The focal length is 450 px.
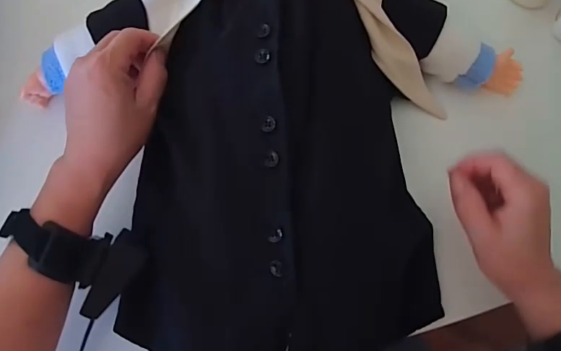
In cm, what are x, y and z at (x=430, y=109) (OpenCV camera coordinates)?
(13.3, -5.6, 37.2)

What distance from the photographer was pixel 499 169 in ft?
0.894

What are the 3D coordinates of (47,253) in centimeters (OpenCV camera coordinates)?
(-14.7, 5.1, 25.1)

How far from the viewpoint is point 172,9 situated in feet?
1.060

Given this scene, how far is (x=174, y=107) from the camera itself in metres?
0.306

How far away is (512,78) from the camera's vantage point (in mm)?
364

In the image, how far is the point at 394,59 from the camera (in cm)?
34.2

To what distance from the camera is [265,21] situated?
0.929ft

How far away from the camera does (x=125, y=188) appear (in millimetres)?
354

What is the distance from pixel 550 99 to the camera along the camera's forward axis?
1.232ft

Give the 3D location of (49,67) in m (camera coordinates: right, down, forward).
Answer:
(-0.206, -0.096, 0.351)

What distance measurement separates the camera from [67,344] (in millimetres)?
303
